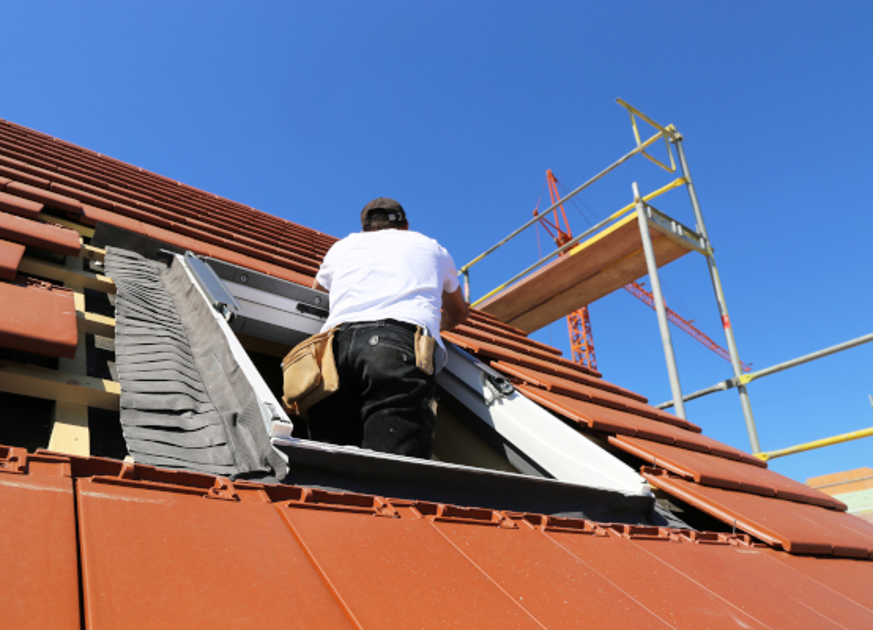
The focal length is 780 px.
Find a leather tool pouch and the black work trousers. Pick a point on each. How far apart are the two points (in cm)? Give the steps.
Leather tool pouch: pixel (309, 372), depth ≈ 291.2 cm
Black work trousers: pixel (378, 392), depth ≈ 290.3 cm
Offset in the image plane ≈ 26.9 cm
Depth offset = 291.2 - 290.3 = 0.9 cm
Total distance = √(offset in the image plane² + depth offset²) = √(26.9² + 0.9²) = 26.9 cm
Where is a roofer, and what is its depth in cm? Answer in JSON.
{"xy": [385, 333], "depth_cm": 298.1}
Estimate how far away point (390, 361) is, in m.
2.907
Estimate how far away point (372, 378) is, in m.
2.884
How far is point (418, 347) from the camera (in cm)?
297.7
